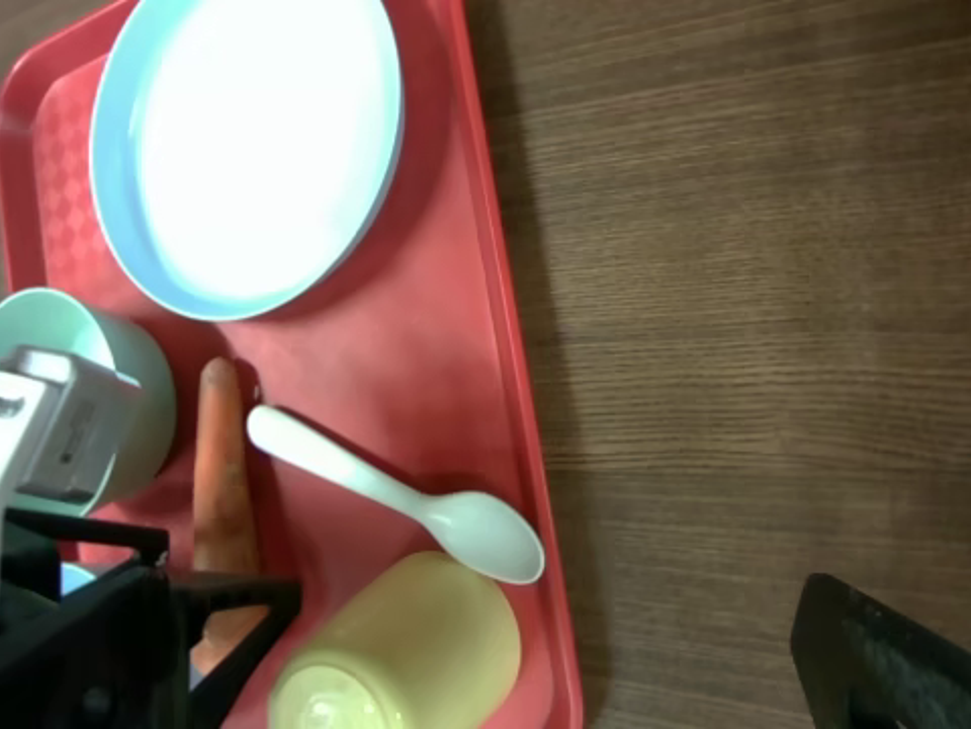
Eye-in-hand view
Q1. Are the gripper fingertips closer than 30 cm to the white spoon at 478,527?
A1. Yes.

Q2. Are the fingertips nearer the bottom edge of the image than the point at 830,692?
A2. No.

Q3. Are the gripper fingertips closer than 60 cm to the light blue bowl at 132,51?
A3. Yes.

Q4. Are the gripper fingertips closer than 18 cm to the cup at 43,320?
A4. No.

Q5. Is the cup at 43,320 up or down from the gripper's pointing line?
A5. Down.

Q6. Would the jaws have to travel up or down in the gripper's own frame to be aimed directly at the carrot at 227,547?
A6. Down.

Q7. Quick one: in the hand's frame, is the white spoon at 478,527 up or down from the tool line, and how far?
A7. Down: 10.0 cm.

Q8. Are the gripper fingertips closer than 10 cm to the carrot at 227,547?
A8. No.

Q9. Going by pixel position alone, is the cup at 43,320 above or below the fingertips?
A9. Above.

